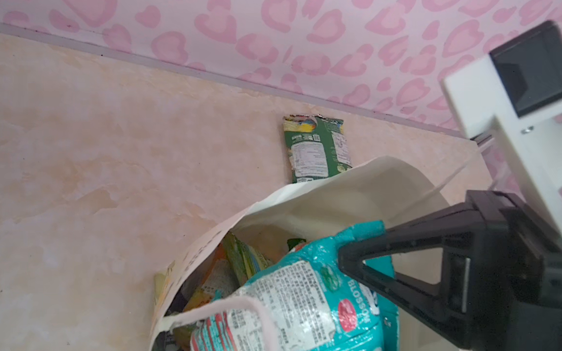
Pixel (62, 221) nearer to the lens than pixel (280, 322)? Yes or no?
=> no
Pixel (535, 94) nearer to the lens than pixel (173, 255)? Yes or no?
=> yes
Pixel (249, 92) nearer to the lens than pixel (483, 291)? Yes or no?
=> no
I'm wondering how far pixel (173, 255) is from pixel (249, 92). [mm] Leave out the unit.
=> 305
